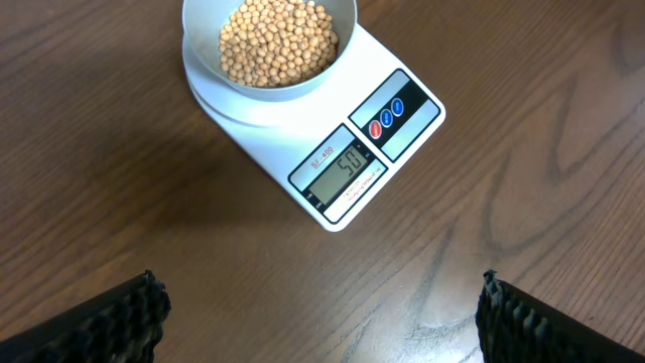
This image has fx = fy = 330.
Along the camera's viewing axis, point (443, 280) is 28 cm out.
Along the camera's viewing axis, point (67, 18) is 30 cm out.
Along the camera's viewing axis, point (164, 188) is 28 cm out.
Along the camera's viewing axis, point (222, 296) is 26 cm out.
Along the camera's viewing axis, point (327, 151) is 27 cm out.
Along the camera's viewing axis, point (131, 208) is 27 cm out.
